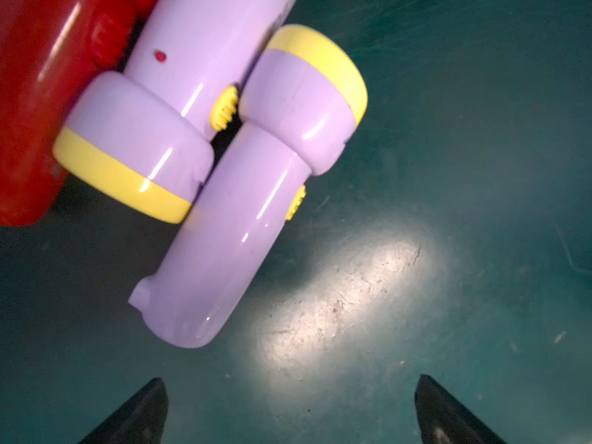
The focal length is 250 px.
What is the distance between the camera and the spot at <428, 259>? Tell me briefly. 0.160 m, roughly.
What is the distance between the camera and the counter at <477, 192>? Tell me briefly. 0.160 m, roughly.
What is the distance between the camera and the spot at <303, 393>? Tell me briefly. 0.154 m, roughly.
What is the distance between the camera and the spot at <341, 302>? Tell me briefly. 0.150 m, roughly.
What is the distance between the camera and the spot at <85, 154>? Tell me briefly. 0.079 m, roughly.
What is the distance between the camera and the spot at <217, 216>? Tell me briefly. 0.095 m, roughly.
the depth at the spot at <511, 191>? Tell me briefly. About 0.166 m from the camera.
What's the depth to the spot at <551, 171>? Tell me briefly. The depth is 0.171 m.
